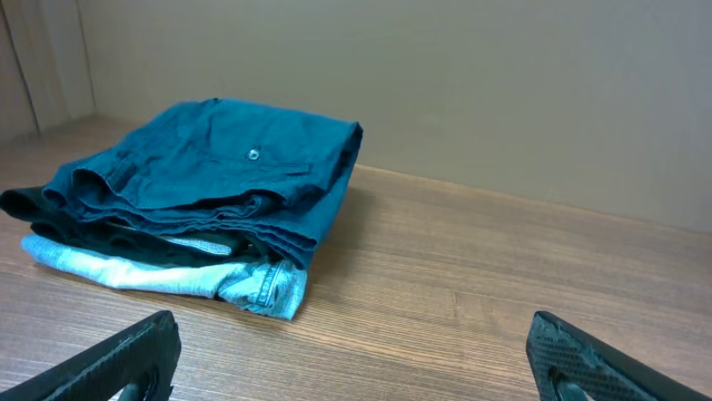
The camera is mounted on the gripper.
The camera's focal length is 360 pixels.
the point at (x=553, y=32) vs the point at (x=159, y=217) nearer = The point at (x=159, y=217).
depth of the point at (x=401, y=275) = 38.5 cm.
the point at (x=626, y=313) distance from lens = 38.5 cm.
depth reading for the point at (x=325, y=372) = 27.2 cm.
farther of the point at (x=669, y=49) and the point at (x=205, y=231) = The point at (x=669, y=49).
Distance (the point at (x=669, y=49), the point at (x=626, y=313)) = 35.4 cm.
